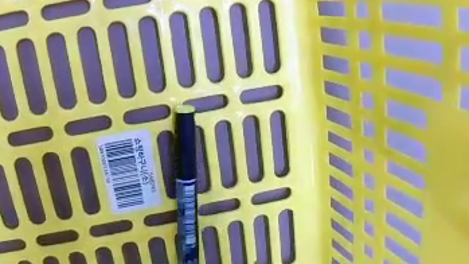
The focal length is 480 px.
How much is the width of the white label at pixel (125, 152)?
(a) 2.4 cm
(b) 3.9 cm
(a)
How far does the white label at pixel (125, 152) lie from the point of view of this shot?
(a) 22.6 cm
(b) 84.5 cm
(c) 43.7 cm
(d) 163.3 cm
(a)
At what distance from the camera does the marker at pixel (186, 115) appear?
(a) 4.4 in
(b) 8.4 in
(b)
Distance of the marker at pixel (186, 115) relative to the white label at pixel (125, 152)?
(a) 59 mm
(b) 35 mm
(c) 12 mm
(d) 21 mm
(b)
